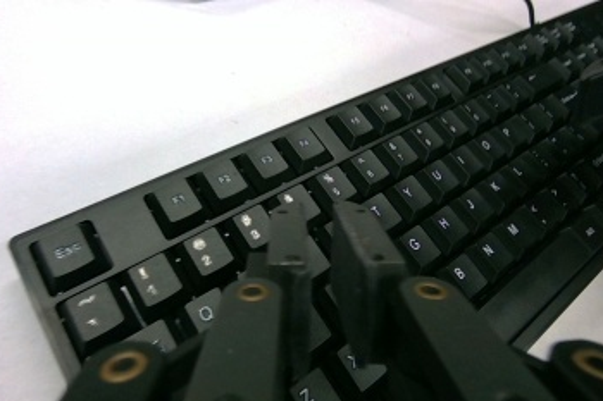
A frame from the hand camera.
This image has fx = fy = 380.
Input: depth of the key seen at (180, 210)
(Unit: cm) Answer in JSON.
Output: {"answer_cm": 13}
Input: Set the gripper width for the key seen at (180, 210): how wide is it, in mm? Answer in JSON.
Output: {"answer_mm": 16}
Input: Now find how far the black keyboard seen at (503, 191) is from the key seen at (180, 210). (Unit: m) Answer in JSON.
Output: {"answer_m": 0.14}
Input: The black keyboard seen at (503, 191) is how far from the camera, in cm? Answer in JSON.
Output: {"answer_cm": 17}
